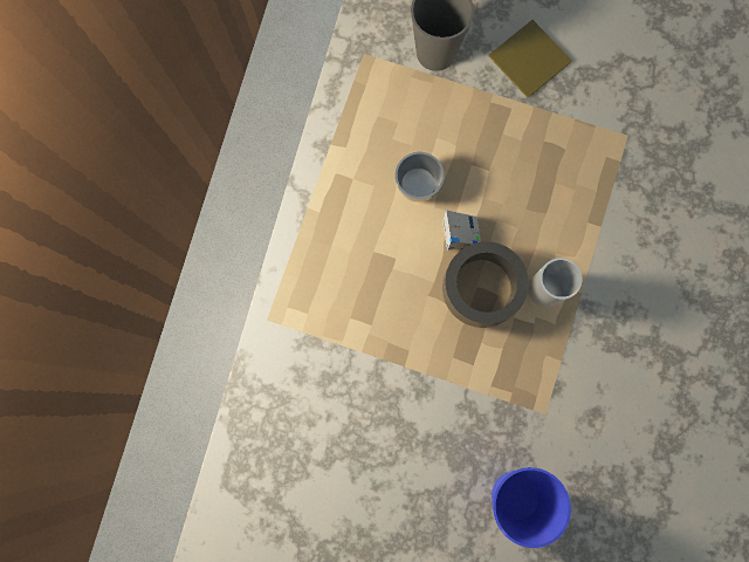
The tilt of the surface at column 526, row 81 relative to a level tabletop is 1 degree.
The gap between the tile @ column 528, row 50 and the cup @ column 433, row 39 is 4.5 cm.
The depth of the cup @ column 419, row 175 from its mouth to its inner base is 3.9 cm.
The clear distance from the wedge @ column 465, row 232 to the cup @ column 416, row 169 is 2.7 cm.
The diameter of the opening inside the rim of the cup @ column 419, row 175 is 5.7 cm.
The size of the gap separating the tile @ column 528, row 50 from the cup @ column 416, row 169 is 16.8 cm.
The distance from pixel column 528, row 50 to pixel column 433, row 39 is 17.6 cm.
